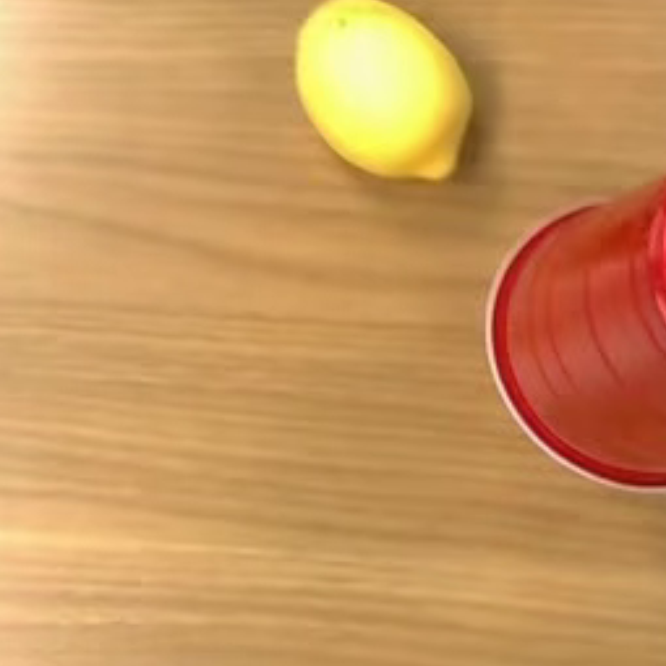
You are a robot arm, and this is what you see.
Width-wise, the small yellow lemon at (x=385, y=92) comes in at 2.3 in.
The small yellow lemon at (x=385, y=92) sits 12.6 in from the camera.
